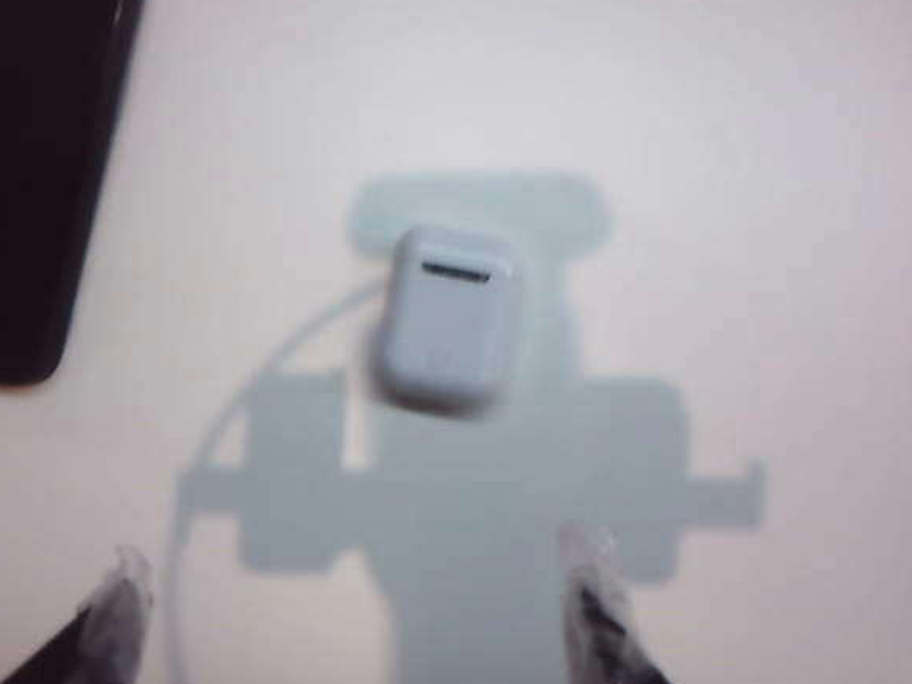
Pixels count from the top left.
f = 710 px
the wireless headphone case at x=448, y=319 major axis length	0.063 metres
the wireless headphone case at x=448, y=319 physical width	0.043 metres
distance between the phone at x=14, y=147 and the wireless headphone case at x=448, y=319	0.167 metres
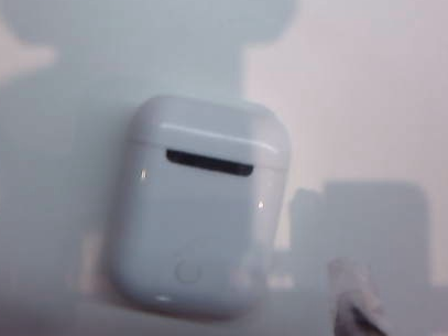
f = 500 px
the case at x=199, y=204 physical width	0.043 metres
